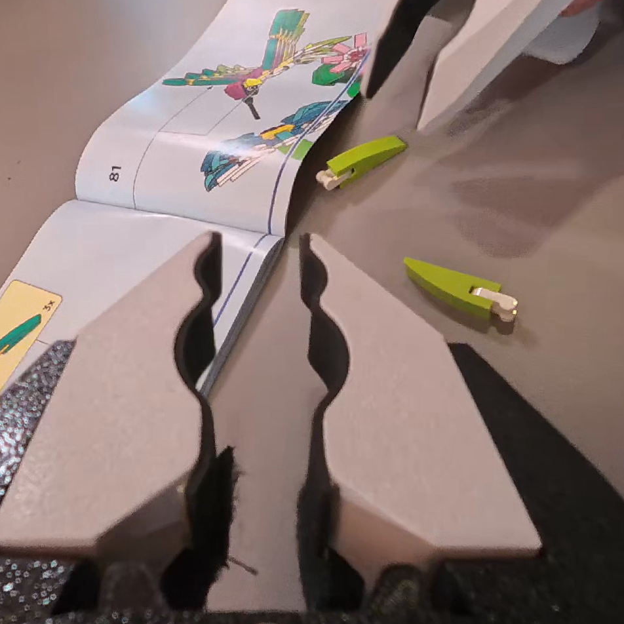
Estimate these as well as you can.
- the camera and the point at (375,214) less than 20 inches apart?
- Yep.
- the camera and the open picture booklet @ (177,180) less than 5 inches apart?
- Nope.
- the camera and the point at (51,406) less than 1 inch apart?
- Nope.
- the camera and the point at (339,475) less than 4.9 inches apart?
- Yep.
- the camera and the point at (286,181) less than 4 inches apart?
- Nope.
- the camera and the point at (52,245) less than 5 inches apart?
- Nope.
